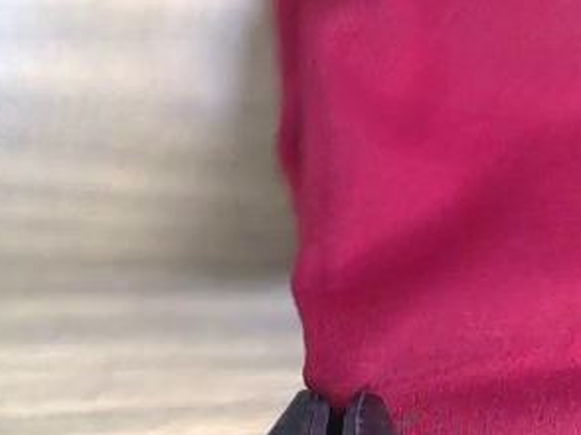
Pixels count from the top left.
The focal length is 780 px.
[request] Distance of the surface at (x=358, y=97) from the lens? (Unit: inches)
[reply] about 6.6 inches
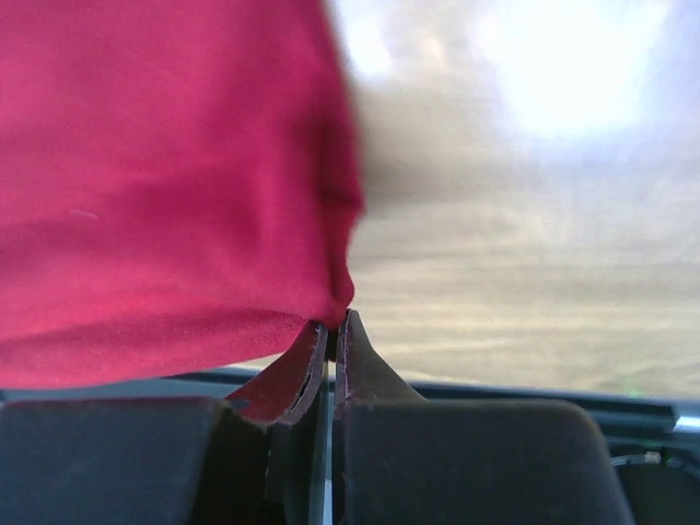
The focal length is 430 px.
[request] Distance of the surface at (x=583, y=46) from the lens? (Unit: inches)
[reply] about 5.3 inches
